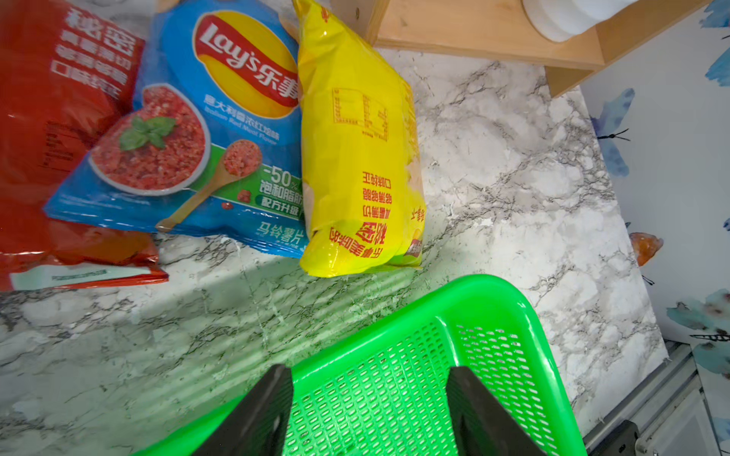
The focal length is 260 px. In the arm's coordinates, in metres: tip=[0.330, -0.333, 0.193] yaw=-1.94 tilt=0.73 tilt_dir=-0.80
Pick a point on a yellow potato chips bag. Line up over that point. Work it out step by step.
Yellow potato chips bag: at (361, 160)
Spot straight below the gripper: (308, 318)
Offset right in the picture: about 0.020 m
Offset up in the picture: about 0.113 m
Picture right, in the arm's axes = (cos(yaw), sin(yaw)) = (cos(-1.94), sin(-1.94)) = (-0.361, -0.933)
Picture up, in the arm's axes = (-sin(yaw), cos(yaw)) = (0.933, -0.361)
Move = offset right * picture right + offset up * picture up = 0.020 * (-0.361, -0.933) + 0.113 * (0.933, -0.361) = (0.098, -0.059) m
Goal = tip + move = (0.330, -0.333) + (0.098, -0.059) = (0.428, -0.392) m
Distance to move = sqrt(0.098^2 + (-0.059)^2) = 0.114 m
Lined up already (within 0.02 m)? 0.114 >= 0.02, so no
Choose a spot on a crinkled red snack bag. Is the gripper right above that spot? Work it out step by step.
Crinkled red snack bag: at (69, 57)
Spot straight below the gripper: (308, 318)
Offset right in the picture: about -0.164 m
Offset up in the picture: about 0.165 m
Picture right, in the arm's axes = (cos(yaw), sin(yaw)) = (cos(-1.94), sin(-1.94)) = (-0.361, -0.933)
Picture up, in the arm's axes = (-sin(yaw), cos(yaw)) = (0.933, -0.361)
Move = offset right * picture right + offset up * picture up = -0.164 * (-0.361, -0.933) + 0.165 * (0.933, -0.361) = (0.213, 0.093) m
Goal = tip + move = (0.330, -0.333) + (0.213, 0.093) = (0.543, -0.240) m
Distance to move = sqrt(0.213^2 + 0.093^2) = 0.232 m
Lined up (within 0.02 m)? 0.232 >= 0.02, so no
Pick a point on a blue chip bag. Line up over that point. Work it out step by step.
Blue chip bag: at (194, 168)
Spot straight below the gripper: (308, 318)
Offset right in the picture: about -0.088 m
Offset up in the picture: about 0.102 m
Picture right, in the arm's axes = (cos(yaw), sin(yaw)) = (cos(-1.94), sin(-1.94)) = (-0.361, -0.933)
Picture up, in the arm's axes = (-sin(yaw), cos(yaw)) = (0.933, -0.361)
Move = offset right * picture right + offset up * picture up = -0.088 * (-0.361, -0.933) + 0.102 * (0.933, -0.361) = (0.127, 0.045) m
Goal = tip + move = (0.330, -0.333) + (0.127, 0.045) = (0.457, -0.288) m
Distance to move = sqrt(0.127^2 + 0.045^2) = 0.135 m
Lined up already (within 0.02 m)? 0.135 >= 0.02, so no
